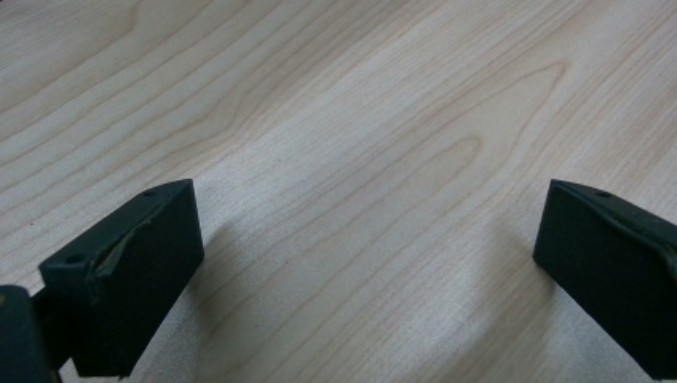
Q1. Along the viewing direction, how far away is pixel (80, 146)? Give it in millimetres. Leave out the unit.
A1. 76

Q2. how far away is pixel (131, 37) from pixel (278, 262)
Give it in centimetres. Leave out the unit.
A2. 7.3

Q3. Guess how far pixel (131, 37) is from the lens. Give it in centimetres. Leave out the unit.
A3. 9.0

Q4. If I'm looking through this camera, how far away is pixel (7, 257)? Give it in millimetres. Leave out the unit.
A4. 66

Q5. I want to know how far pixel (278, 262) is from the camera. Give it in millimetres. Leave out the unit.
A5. 66

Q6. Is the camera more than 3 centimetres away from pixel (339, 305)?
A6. yes

